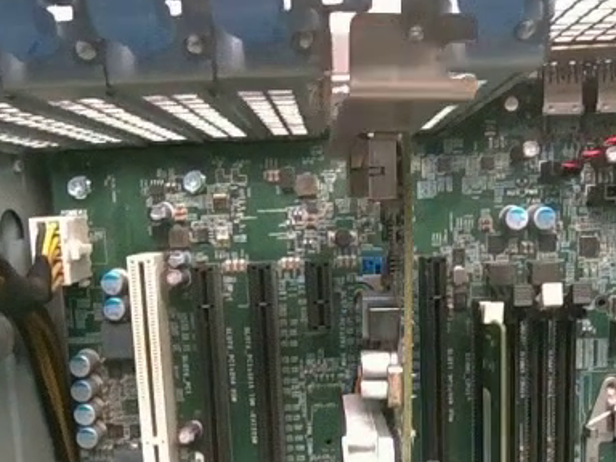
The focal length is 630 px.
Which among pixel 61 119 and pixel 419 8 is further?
pixel 61 119

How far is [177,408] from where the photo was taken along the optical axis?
23.3 centimetres

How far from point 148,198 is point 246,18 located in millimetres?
132

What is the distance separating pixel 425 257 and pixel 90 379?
0.130 meters

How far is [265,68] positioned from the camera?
0.401ft

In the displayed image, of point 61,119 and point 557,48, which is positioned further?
point 557,48

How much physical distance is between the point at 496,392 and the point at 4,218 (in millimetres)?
179

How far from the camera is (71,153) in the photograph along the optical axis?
233mm

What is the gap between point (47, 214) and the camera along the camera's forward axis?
0.237 meters

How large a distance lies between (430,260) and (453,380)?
47 millimetres

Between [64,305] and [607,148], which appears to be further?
[64,305]

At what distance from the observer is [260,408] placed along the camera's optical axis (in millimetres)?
228

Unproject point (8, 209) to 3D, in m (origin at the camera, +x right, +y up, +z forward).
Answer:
(-0.102, 0.007, 0.220)

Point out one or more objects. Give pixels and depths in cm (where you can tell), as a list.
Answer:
- gpu (405, 379)
- board (239, 217): 23.1 cm

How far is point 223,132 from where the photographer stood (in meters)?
0.203

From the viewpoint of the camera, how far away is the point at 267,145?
0.230m

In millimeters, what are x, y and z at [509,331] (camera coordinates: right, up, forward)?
(73, -36, 224)

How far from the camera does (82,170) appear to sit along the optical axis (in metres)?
0.233
